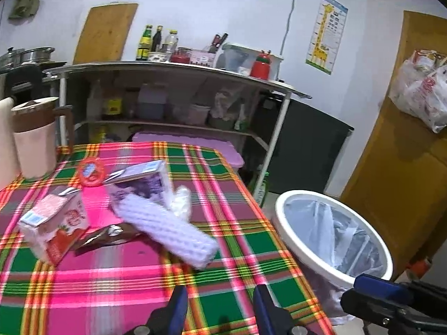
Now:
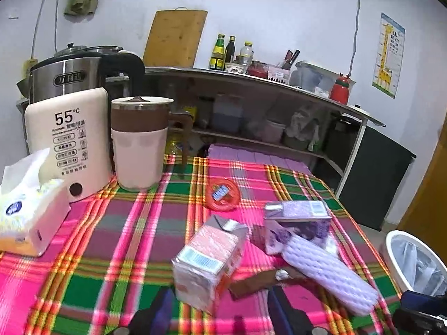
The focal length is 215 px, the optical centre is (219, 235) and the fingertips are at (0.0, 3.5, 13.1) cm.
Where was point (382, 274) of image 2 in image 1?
[259, 230]
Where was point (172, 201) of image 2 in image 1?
[57, 184]
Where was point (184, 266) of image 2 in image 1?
[23, 224]
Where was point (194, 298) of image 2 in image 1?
[39, 252]
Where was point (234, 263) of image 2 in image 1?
[74, 223]
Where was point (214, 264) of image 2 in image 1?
[40, 220]
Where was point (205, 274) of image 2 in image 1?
[32, 227]
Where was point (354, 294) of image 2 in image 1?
[181, 243]
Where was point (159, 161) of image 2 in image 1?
[49, 153]
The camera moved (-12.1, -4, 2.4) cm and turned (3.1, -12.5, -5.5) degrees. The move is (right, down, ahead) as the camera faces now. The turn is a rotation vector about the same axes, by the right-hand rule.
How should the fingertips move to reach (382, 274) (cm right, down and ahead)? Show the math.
Same point in image 1: (259, 230)
Lens distortion: too large to triangulate
Depth by eye ≈ 24.0 cm
Right of the camera ≈ 23.6 cm
Down from the camera ≈ 5.6 cm
Offset = (right, down, depth) - fingertips = (23.6, 5.6, 24.0) - (0.0, 3.5, 13.1) = (23.6, 2.1, 10.9) cm
Between the fingers? no
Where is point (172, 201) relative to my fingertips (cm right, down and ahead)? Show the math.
Same point in image 1: (57, 184)
Lens distortion: too large to triangulate
Depth by eye ≈ 29.2 cm
Right of the camera = (x - centre x) · depth / focal length = (172 - 219) · 29.2 / 215 = -6.4 cm
Down from the camera = (y - centre y) · depth / focal length = (201 - 235) · 29.2 / 215 = -4.6 cm
Offset = (right, down, depth) - fingertips = (-6.4, -4.6, 29.2) - (0.0, 3.5, 13.1) = (-6.4, -8.1, 16.1) cm
Between the fingers? no
